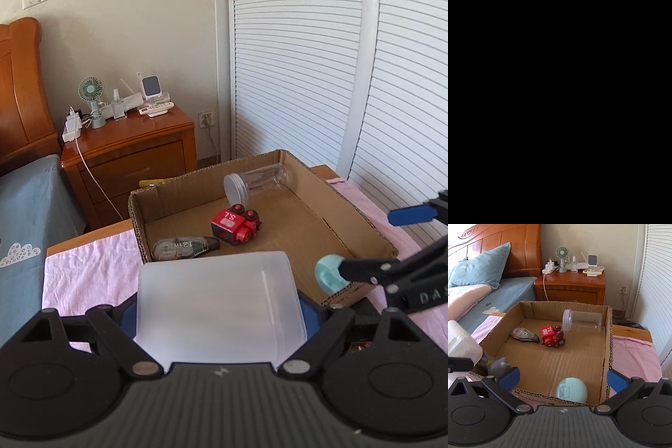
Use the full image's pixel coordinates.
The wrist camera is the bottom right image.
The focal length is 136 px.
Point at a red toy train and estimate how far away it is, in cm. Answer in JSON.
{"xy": [553, 336], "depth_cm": 29.3}
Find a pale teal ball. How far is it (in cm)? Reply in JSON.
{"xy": [571, 389], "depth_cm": 20.4}
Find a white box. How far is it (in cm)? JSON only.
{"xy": [455, 344], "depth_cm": 11.9}
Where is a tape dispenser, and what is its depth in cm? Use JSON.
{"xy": [524, 335], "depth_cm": 32.7}
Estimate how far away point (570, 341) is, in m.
0.316
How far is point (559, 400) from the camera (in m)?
0.151
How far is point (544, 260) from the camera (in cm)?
106.3
